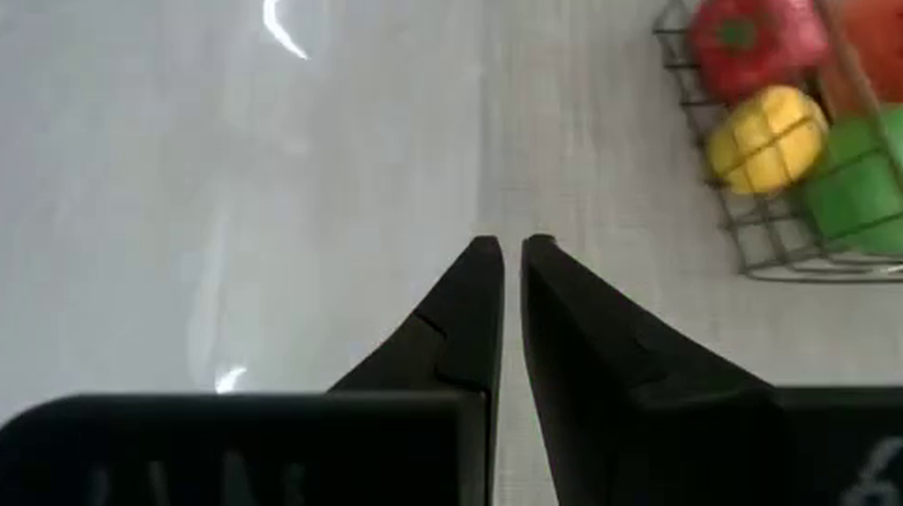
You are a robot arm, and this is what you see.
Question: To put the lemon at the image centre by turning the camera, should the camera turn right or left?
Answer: Right

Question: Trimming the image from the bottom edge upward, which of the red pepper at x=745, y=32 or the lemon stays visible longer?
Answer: The red pepper

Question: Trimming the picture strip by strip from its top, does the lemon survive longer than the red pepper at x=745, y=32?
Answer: Yes

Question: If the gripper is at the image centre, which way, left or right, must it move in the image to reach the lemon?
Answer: Right

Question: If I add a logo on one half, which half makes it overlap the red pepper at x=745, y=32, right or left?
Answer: Right

